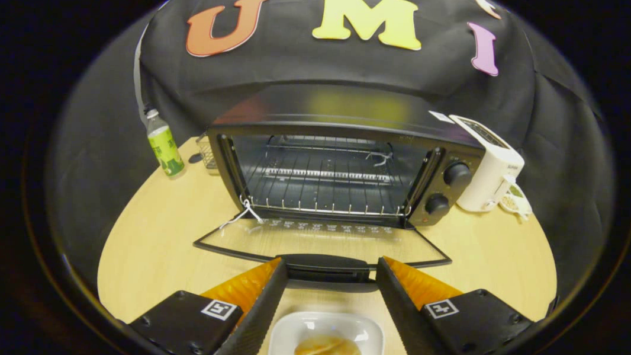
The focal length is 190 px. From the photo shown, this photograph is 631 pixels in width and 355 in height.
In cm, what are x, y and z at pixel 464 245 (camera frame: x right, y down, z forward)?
(25.9, 13.1, 24.5)

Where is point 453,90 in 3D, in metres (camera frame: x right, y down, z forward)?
(0.460, -0.360, 0.474)

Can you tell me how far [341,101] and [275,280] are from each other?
0.24m

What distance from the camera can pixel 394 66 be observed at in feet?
1.50

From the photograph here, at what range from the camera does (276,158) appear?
370mm

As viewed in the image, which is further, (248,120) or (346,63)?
(346,63)

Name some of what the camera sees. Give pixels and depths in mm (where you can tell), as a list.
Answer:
- golden flatbread (327, 354)
- bare wire rack (327, 190)
- green-labelled bottle (163, 143)
- white dish (363, 335): 147 mm
- white kettle-like appliance (490, 163): 224 mm
- pale wooden table (150, 249)

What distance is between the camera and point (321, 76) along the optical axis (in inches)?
19.41

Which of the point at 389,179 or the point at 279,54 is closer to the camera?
the point at 389,179

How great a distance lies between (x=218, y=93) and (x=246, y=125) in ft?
1.59

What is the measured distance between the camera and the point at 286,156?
382 millimetres

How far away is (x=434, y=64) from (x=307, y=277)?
70.6 centimetres

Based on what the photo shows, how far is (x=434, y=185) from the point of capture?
0.676ft

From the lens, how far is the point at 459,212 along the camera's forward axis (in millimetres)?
306

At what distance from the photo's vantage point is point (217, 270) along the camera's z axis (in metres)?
0.23

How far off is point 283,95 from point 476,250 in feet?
1.45

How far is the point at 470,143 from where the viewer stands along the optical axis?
161 millimetres

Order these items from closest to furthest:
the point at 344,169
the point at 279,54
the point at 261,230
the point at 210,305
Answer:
the point at 210,305, the point at 261,230, the point at 344,169, the point at 279,54
